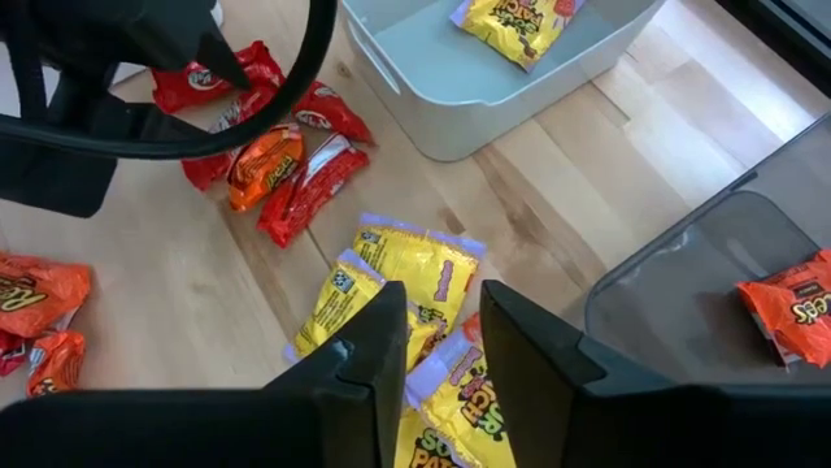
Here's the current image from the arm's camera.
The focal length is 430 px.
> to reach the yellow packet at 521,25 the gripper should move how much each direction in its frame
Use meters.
right 0.068, up 0.088 and forward 0.248
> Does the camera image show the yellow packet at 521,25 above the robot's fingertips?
yes
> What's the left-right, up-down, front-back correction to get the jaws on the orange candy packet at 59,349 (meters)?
left 0.210, down 0.089 and forward 0.101
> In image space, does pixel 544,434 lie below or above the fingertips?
below
